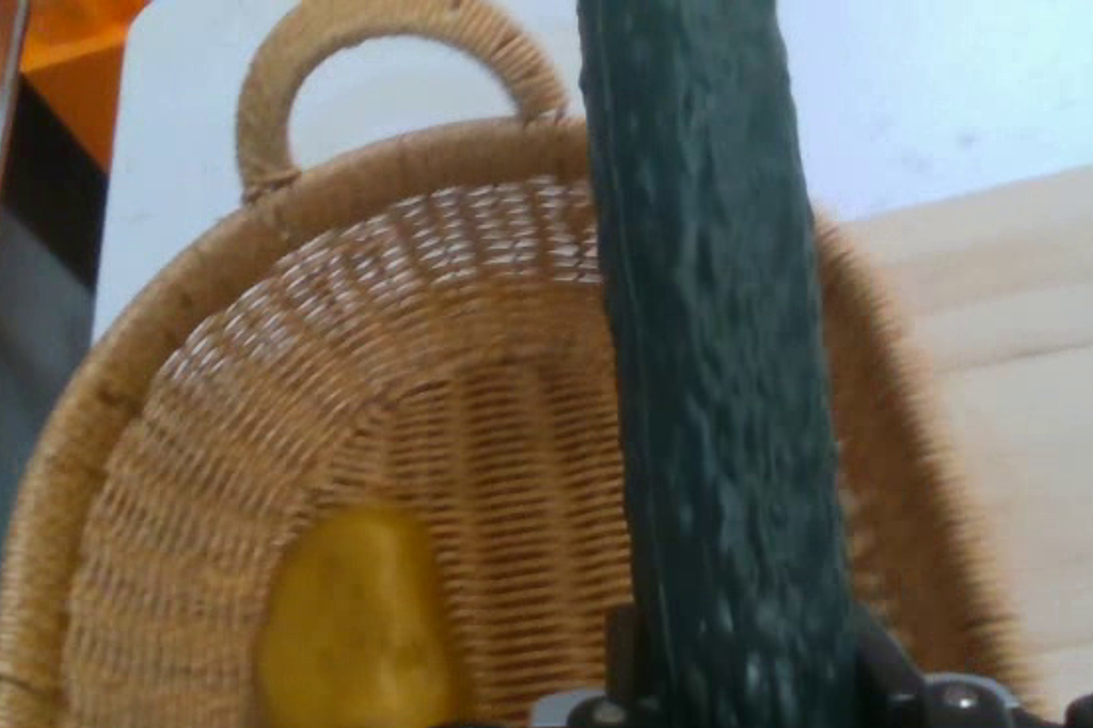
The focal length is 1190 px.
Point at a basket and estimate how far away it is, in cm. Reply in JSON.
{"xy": [385, 334], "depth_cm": 40.0}
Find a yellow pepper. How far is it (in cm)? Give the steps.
Pixel: (354, 655)
Edge pixels: (259, 681), (449, 635)
Apparent span = sqrt((449 - 259)^2 + (681 - 635)^2) = 195 px
Actual span ≈ 5.5 cm
Distance = focal length * actual span / apparent span = 1190 * 5.5 / 195 = 33.6 cm
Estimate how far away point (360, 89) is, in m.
0.50
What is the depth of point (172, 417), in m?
0.37
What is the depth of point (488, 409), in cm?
39.7
